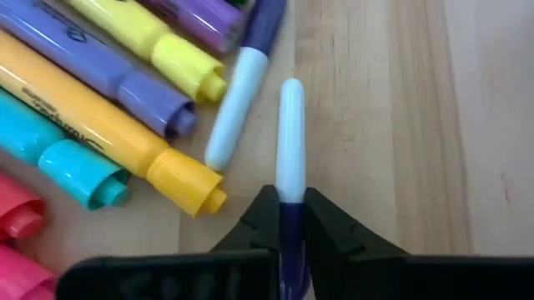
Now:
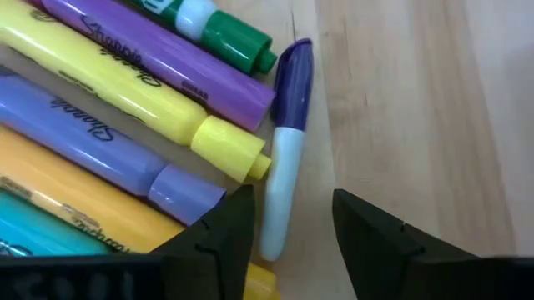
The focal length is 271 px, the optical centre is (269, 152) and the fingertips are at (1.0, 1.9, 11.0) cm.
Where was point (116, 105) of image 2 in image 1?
[86, 14]
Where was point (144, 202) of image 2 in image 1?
[113, 103]
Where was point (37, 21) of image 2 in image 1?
out of view
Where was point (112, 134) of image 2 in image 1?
[86, 37]
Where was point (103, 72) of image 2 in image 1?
out of view
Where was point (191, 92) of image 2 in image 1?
[165, 6]
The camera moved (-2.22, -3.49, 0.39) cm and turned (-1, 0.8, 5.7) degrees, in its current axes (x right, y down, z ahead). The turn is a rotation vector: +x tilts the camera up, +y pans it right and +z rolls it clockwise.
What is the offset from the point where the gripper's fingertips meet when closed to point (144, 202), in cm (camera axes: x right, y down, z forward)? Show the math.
Same point in image 1: (113, 103)
Lens distortion: small
Without the rotation = (113, 103) rotated by (1, -0.8, -5.7) degrees = (103, 114)
Disparity in y = 114 - 202 = -88 px
Pixels from centre = 114 - 152 = -38 px
Depth = (focal length * move down - pixels from centre * move ahead) / disparity = (271 * (-3.49) - (-38) * 0.39) / (-88) = (-945.79 - (-14.82)) / (-88) = -930.97 / (-88) = 10.6 cm
Right of the camera = (x - centre x) * depth / focal length = (144 - 269) * 10.6 / 271 = -4.9 cm
Down from the camera = (y - centre y) * depth / focal length = (202 - 152) * 10.6 / 271 = 2.0 cm
Offset = (right, down, depth) - fingertips = (-4.9, 2.0, 10.6) - (1.0, 1.9, 11.0) = (-5.9, 0.1, -0.4) cm
Is that point where the fingertips would close? no
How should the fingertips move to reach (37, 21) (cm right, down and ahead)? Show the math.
Same point in image 1: out of view, so can't triangulate
Depth ~ 9.8 cm
Right of the camera = (x - centre x) * depth / focal length = (37 - 269) * 9.8 / 271 = -8.4 cm
Down from the camera = (y - centre y) * depth / focal length = (21 - 152) * 9.8 / 271 = -4.7 cm
Offset = (right, down, depth) - fingertips = (-8.4, -4.7, 9.8) - (1.0, 1.9, 11.0) = (-9.4, -6.6, -1.2) cm
Is that point where the fingertips would close? no
